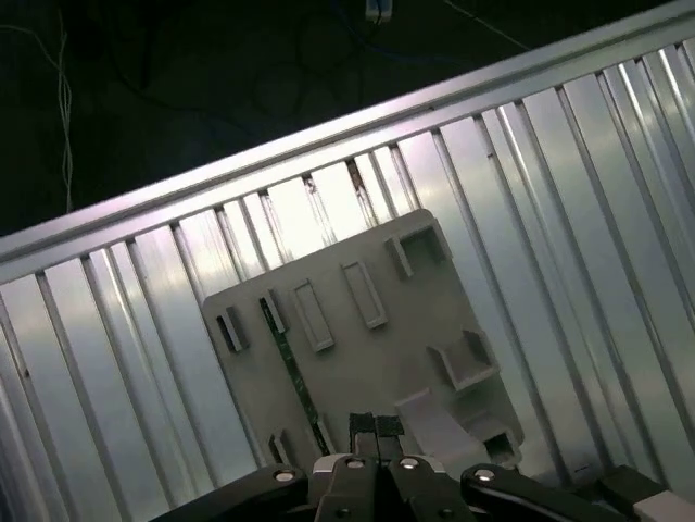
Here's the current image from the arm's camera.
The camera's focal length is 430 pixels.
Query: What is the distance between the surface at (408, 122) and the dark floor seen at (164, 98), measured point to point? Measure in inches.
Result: 40.7 inches.
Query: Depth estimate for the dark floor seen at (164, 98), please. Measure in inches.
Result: 46.3 inches.
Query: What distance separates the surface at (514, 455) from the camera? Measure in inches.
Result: 12.7 inches.
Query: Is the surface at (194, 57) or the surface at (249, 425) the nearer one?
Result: The surface at (249, 425).
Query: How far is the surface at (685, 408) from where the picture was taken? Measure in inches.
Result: 14.6 inches.
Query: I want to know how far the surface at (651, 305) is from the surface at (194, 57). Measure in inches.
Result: 48.2 inches.
